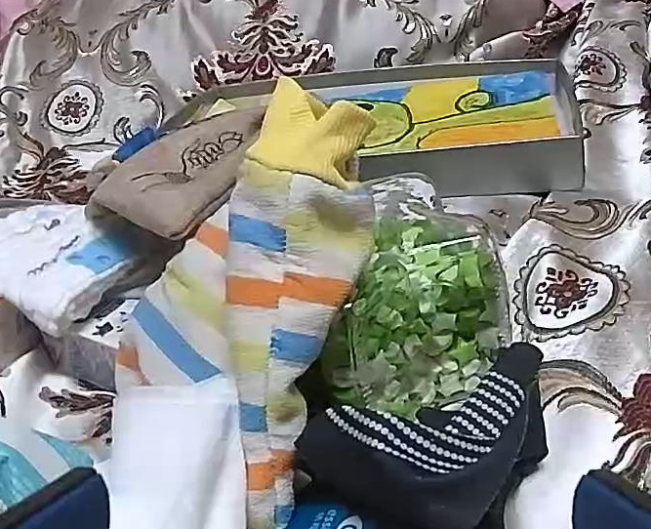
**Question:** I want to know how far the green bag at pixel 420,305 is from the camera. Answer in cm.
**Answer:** 30.0 cm

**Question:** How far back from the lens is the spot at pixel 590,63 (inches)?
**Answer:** 22.7 in

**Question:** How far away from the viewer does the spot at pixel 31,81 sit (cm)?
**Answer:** 72.7 cm

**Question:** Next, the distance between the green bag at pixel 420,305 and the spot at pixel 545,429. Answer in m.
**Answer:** 0.076 m

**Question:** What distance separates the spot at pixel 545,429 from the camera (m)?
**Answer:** 0.253 m

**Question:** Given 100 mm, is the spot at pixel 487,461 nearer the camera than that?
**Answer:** no

